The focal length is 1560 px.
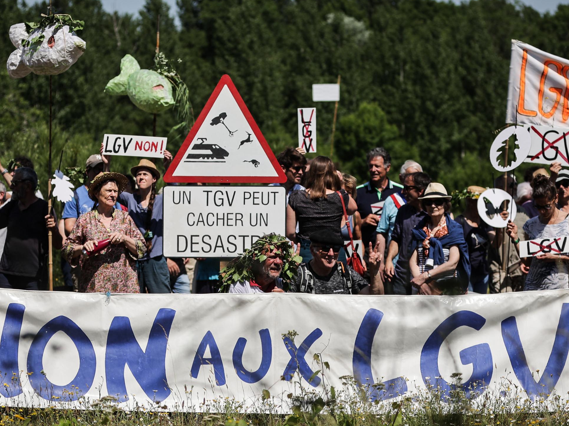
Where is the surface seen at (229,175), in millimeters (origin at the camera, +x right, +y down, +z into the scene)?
(-389, -265, 11051)

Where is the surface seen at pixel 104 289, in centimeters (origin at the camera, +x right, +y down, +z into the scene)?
(-148, 63, 1287)

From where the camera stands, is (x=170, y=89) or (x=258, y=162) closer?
(x=258, y=162)

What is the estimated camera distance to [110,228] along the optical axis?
1307 cm

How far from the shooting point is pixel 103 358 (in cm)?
1157

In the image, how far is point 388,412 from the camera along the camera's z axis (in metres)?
10.7

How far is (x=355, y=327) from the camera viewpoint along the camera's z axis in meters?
11.6

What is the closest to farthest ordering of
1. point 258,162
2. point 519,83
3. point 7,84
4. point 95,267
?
point 258,162, point 95,267, point 519,83, point 7,84

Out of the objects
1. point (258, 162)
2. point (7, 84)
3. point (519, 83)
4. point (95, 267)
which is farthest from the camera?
point (7, 84)

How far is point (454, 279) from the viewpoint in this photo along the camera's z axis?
14.3 meters

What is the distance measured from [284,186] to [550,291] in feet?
7.07

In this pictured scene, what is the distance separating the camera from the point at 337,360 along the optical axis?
37.9 ft

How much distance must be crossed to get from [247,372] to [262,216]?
1.18 meters

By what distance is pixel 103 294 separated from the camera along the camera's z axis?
38.2 ft

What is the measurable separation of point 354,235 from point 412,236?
89.0 inches

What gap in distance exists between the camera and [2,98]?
67.0 meters

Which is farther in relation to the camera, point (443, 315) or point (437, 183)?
point (437, 183)

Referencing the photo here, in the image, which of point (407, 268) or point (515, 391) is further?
point (407, 268)

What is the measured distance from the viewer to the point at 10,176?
62.3ft

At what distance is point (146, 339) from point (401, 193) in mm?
6277

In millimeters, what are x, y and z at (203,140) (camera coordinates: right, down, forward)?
(-569, -514, 11025)

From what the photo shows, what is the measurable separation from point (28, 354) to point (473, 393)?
10.8 ft

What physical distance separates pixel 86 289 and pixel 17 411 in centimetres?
194
